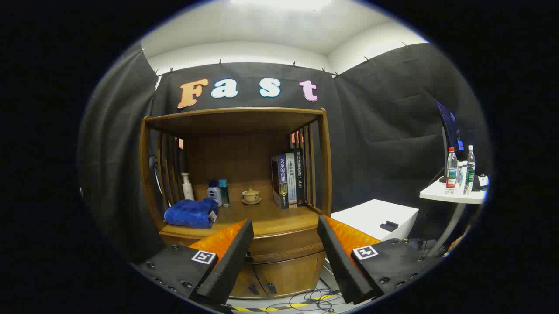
does the camera sit more than 17 cm from the closed drawer seen at (284, 244)
=> yes
Depth reading at the spot at pixel (284, 75) in centimeters?
=> ~118.8 cm
Which object, the spot at pixel (203, 141) or the countertop seen at (279, 223), has more distance to the camera?
=> the spot at pixel (203, 141)
Is the spot at pixel (364, 222) nearer to the point the photo was taken from than the spot at pixel (339, 229)?
=> no
How far does the camera sit from the spot at pixel (226, 197) in centimeters?
=> ~60.0 cm
Give the depth of the spot at pixel (383, 244) relative to the camera. Measure in centimeters.
=> ~6.2 cm
How far away from the viewer does the spot at pixel (219, 251) sit in centimeters?
=> ~7.7 cm
